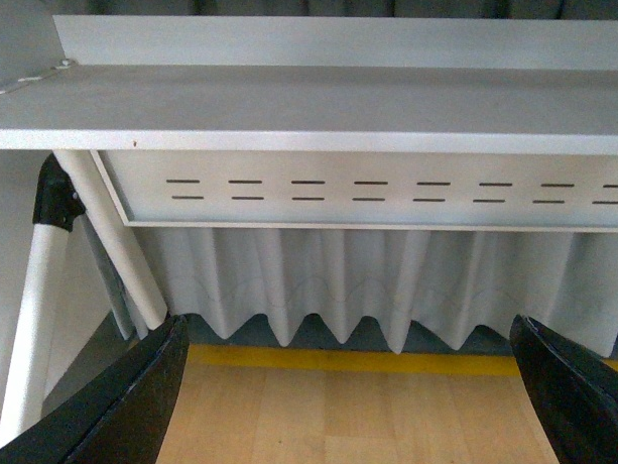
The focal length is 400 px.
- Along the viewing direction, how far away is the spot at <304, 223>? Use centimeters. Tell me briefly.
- Roughly 61.6 cm.
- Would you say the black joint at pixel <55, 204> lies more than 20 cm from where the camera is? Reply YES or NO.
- YES
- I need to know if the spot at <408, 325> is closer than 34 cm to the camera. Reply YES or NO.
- NO
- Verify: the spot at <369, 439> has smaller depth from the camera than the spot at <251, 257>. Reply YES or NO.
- YES
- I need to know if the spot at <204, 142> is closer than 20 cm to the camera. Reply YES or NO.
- NO
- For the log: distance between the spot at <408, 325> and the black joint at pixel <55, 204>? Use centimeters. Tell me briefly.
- It's about 62.4 cm.
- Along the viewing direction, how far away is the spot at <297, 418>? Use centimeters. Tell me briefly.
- About 71.7 cm from the camera.
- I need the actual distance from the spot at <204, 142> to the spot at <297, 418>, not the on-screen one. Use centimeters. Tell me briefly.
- It comes to 55.6 cm.
